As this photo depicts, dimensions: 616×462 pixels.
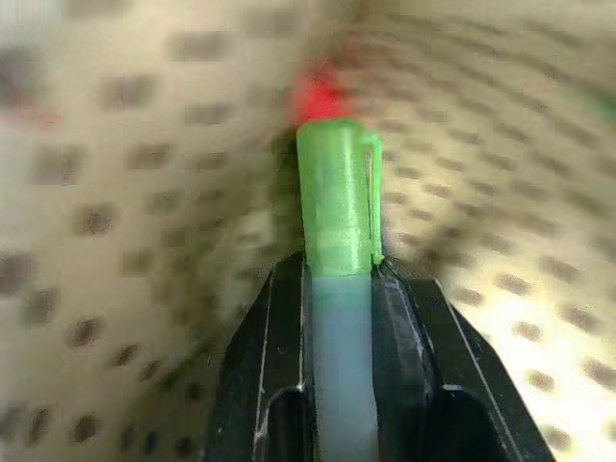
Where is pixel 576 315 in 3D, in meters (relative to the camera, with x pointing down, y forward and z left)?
(0.021, 0.094, -0.069)

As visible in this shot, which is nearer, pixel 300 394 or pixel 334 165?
pixel 300 394

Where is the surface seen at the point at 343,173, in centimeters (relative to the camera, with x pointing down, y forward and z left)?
(-1.3, 8.7, -0.9)

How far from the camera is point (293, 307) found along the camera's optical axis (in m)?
0.071

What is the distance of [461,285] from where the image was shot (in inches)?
4.08

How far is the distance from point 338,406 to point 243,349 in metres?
0.026

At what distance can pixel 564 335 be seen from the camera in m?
0.094

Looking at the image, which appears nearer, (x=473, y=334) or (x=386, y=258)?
(x=473, y=334)

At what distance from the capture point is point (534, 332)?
3.75 inches

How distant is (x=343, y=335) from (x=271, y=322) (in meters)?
0.021

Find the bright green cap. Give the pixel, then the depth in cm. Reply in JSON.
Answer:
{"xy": [338, 198], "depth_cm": 8.7}

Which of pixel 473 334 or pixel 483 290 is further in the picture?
pixel 483 290

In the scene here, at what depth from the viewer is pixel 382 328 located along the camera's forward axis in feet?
0.241

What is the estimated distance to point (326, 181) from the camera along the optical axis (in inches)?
3.42

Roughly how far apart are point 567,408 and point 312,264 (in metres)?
0.068

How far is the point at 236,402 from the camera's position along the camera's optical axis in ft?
0.187

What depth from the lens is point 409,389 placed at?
2.38 inches

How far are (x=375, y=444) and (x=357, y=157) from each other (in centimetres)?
6.0
